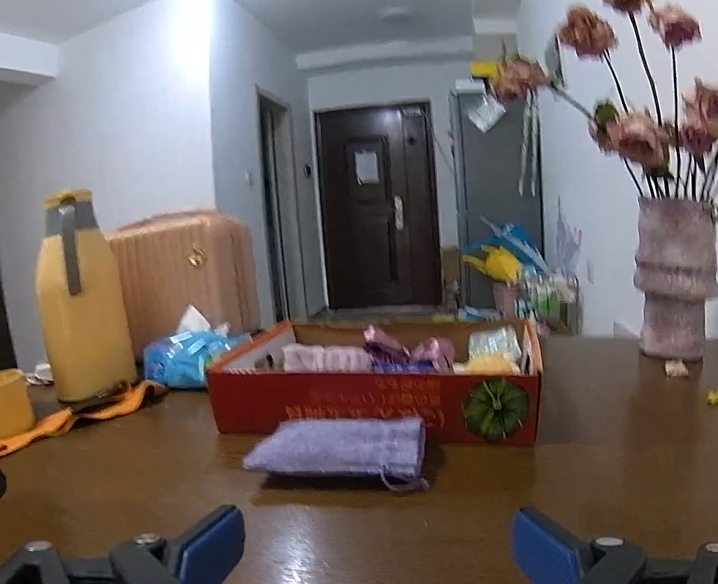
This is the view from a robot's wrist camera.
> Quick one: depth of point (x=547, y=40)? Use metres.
~2.36 meters
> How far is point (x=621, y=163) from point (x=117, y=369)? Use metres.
~1.52 meters
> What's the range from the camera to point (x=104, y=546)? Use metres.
~0.30 meters
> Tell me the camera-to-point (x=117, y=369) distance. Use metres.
~0.69 meters
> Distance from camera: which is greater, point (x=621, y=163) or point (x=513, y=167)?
point (x=513, y=167)
